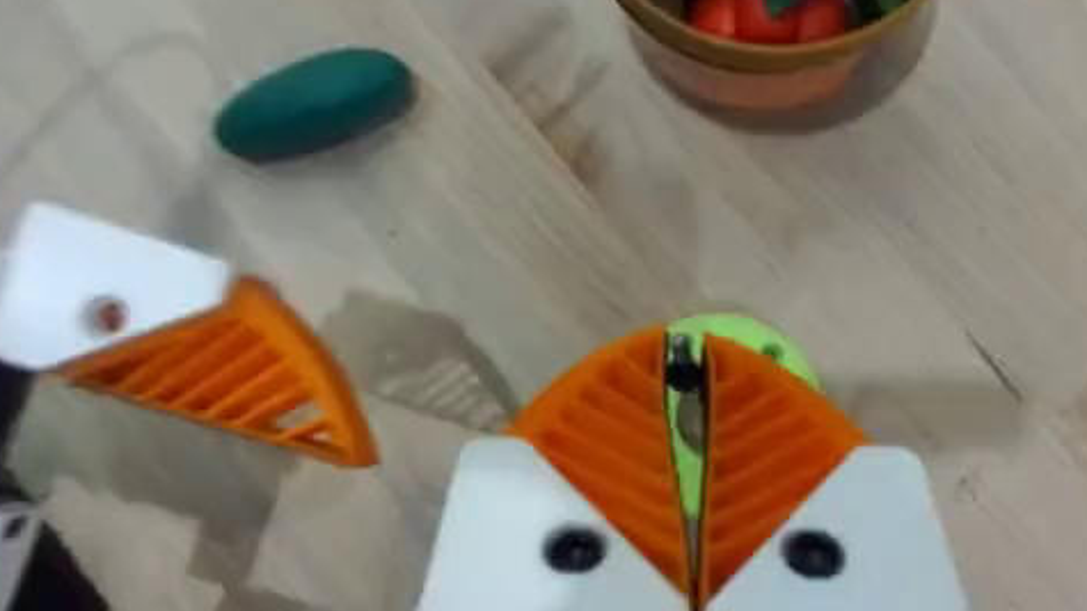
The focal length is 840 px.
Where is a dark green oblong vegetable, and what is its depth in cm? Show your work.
Location: (314, 101)
Opposite edges: (218, 142), (408, 66)
Size in pixels = √((408 - 218)² + (142 - 66)²) = 205 px
Real size ≈ 9.0 cm
Depth = focal length · real size / size in pixels = 840 · 9.0 / 205 = 36.9 cm
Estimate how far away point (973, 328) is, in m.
0.371
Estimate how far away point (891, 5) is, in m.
0.321
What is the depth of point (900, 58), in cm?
37.9
